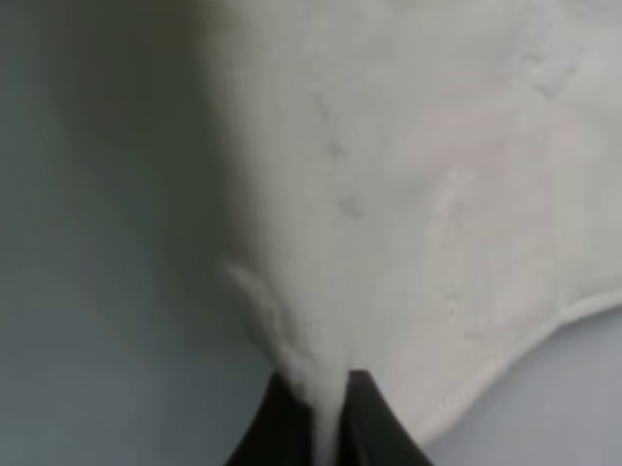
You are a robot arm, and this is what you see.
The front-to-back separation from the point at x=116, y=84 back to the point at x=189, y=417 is 1.2 inches.
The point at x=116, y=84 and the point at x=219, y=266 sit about 2.0 inches from each other.
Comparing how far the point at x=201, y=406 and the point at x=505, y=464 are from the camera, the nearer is the point at x=201, y=406.
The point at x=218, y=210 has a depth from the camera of 6.6 inches.
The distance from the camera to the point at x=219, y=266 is 6.8 inches.
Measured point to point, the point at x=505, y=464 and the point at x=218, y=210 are 5.1 inches apart.
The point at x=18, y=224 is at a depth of 6.3 inches.
